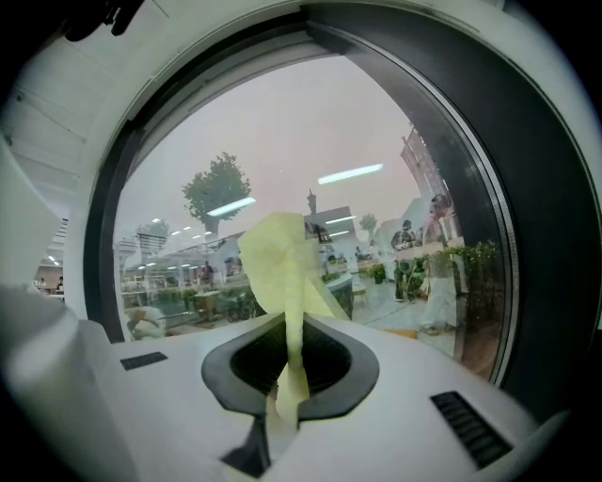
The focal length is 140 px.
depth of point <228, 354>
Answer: 12.7 cm
